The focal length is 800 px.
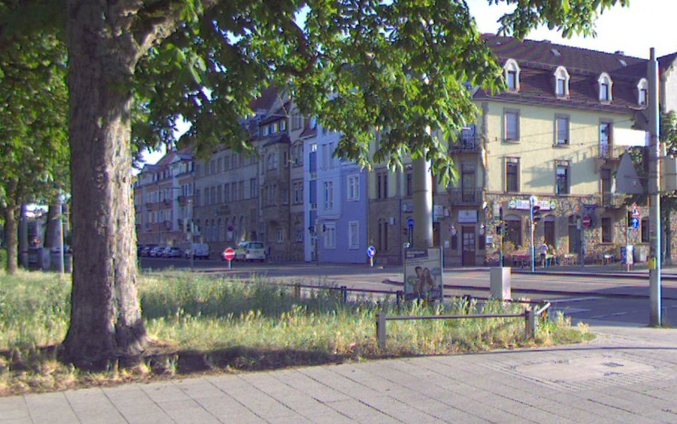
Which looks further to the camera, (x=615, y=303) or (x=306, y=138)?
(x=306, y=138)

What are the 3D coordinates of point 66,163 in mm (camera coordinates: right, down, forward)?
(-2543, -446, 8124)

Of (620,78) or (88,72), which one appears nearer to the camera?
(88,72)

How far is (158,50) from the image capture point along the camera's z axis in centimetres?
857

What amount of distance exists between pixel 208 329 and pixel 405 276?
4.91m

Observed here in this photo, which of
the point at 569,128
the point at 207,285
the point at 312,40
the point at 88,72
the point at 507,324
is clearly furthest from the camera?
the point at 569,128

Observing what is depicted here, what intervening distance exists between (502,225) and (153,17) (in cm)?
5754

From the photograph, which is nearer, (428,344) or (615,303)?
(428,344)

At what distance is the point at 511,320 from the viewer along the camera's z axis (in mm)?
10733

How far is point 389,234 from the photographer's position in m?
62.6

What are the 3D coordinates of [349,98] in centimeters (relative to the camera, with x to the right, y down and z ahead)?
(20, -168, 1243)

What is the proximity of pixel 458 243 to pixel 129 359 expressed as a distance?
48.8 m

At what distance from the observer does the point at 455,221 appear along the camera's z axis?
182 feet

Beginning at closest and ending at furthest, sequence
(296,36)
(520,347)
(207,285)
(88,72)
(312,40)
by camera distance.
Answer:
1. (88,72)
2. (520,347)
3. (296,36)
4. (312,40)
5. (207,285)

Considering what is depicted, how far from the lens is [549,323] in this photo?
1111cm

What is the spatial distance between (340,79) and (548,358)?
5.67 meters

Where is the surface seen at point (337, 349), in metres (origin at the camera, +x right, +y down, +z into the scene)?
(0.01, 1.43, 8.67)

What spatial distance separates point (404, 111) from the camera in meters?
11.9

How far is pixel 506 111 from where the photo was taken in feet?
184

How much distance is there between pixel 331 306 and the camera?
42.4 feet

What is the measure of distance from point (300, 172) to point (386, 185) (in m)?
17.1

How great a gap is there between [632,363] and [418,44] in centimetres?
499

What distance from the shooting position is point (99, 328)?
26.6 ft
